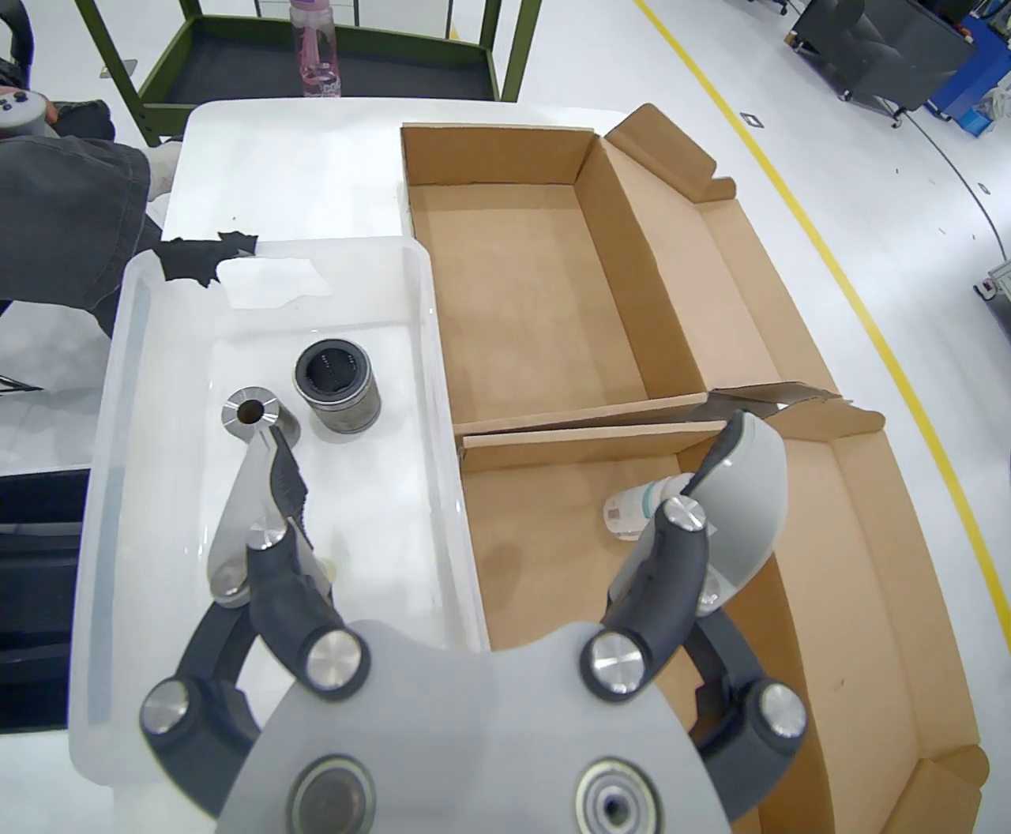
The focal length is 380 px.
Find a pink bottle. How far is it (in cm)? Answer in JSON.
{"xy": [321, 77], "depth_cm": 69.9}
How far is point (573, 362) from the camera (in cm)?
36.9
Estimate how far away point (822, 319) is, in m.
1.36
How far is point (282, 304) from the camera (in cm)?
30.8
